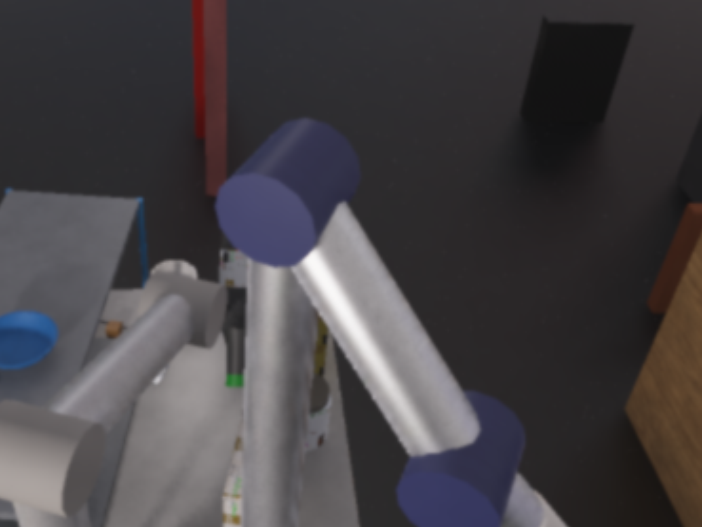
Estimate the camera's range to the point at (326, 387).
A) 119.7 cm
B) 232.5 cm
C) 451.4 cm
A
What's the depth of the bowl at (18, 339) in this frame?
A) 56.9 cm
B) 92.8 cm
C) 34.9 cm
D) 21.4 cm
B
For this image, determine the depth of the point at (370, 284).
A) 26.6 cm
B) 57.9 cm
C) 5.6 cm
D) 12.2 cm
B
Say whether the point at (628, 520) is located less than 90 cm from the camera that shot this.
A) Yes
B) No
B
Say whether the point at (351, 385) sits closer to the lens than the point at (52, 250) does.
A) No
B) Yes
A
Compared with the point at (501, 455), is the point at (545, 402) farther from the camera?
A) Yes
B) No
A
